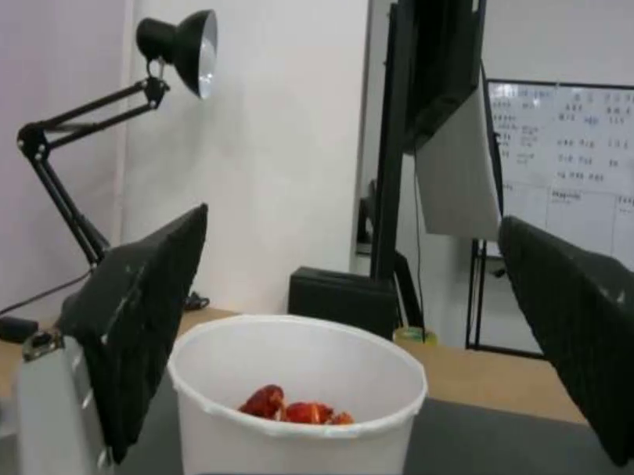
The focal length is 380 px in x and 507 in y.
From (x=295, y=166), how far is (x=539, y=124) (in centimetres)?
244.8

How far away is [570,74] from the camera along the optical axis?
2622 millimetres

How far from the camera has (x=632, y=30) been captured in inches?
100.90

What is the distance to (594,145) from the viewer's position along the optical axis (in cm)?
259.3

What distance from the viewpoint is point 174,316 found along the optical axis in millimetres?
103

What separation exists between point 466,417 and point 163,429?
1.261 feet

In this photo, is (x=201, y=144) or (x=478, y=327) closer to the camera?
(x=201, y=144)

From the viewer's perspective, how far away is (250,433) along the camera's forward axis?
246 mm

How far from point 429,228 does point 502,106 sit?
42.23 inches

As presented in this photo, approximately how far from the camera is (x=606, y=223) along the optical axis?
105.51 inches

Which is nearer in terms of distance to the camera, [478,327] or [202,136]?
[202,136]

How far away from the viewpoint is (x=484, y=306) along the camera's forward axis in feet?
9.530

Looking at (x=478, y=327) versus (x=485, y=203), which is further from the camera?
(x=478, y=327)

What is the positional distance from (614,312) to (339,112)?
78.5 cm

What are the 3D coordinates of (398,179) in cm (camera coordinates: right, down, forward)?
(20.5, -11.1, 94.6)

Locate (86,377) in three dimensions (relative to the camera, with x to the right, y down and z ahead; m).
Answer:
(-0.043, 0.020, 0.072)

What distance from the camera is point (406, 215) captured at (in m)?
2.922
